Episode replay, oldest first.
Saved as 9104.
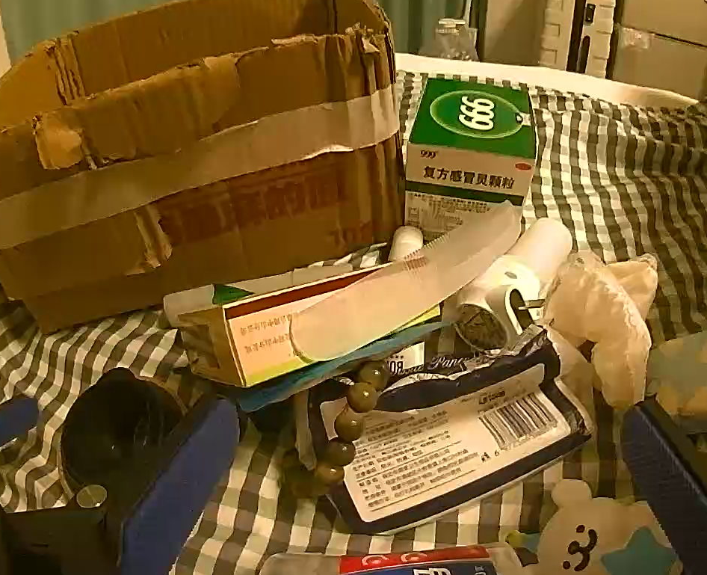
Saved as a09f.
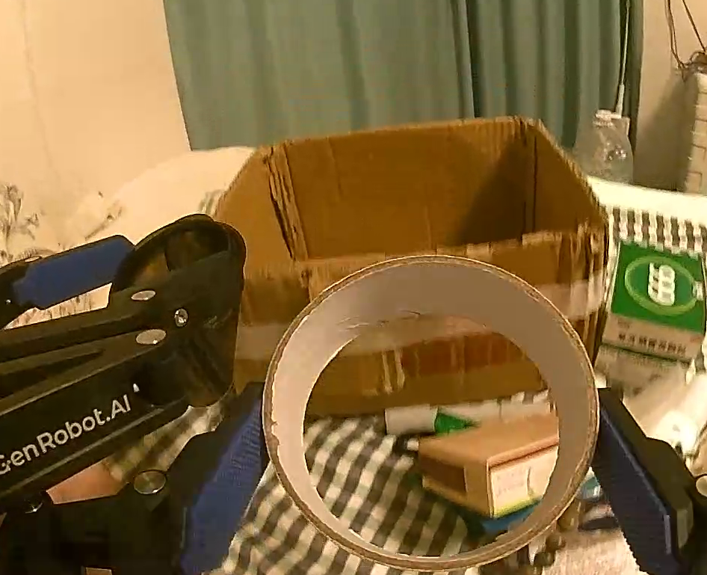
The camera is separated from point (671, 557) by 54 millimeters.
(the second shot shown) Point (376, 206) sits 458 millimeters from the camera.
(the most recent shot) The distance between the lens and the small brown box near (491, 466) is 199 millimeters.
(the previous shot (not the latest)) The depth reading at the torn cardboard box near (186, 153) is 212 millimeters.
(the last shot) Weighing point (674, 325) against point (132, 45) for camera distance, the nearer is point (674, 325).
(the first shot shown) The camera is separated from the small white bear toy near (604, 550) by 126 millimeters.
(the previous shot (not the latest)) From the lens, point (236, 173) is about 230 millimeters away.
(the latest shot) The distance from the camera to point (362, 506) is 280 millimeters.
